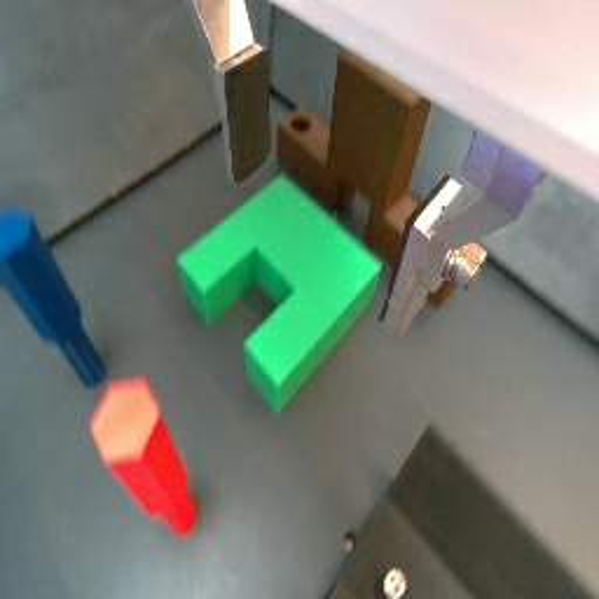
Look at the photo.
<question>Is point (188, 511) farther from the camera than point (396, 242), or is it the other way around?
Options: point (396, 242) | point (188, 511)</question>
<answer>point (396, 242)</answer>
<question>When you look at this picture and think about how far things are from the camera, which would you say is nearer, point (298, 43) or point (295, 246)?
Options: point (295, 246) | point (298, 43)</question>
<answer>point (295, 246)</answer>
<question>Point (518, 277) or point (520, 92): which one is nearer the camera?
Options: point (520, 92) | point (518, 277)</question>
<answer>point (520, 92)</answer>
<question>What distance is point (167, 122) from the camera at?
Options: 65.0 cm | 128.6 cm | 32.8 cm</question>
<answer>32.8 cm</answer>
